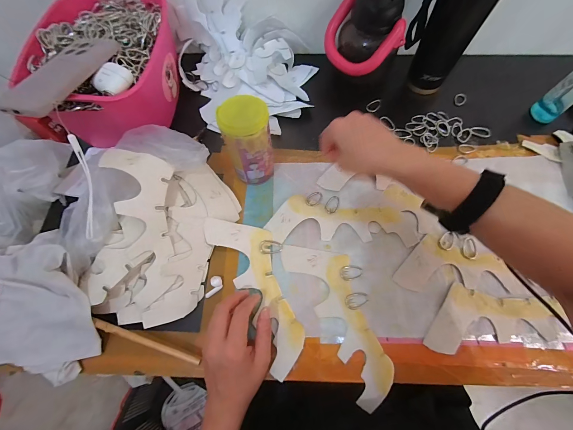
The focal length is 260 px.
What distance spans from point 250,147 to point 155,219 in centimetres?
16.2

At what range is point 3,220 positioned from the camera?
1.271 ft

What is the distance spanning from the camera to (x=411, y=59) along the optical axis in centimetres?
48.8

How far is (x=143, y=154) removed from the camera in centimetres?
35.6

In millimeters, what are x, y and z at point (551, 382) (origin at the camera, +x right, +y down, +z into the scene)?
(320, 202, 313)

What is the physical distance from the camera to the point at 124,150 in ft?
1.196

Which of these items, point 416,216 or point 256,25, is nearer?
point 416,216

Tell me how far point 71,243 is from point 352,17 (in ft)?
1.778

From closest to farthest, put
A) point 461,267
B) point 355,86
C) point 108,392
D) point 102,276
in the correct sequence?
1. point 102,276
2. point 461,267
3. point 355,86
4. point 108,392

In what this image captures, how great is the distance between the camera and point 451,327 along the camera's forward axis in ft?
1.108

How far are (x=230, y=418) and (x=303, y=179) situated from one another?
0.332m

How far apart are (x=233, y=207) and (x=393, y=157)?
0.240 metres

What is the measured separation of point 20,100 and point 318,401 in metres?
0.530

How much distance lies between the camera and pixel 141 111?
1.330 ft

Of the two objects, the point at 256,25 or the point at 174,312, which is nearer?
the point at 174,312

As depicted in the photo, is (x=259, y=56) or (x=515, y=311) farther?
(x=259, y=56)

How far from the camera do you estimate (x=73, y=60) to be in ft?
1.175

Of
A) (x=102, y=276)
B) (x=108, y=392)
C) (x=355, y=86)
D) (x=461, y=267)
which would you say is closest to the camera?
(x=102, y=276)

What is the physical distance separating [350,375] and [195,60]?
61.9cm

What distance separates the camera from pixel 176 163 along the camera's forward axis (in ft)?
1.167

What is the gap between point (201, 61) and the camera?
536 millimetres

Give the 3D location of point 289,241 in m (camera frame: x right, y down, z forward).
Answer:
(0.005, 0.040, 0.395)

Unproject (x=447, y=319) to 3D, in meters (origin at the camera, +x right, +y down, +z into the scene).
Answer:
(0.211, 0.138, 0.340)
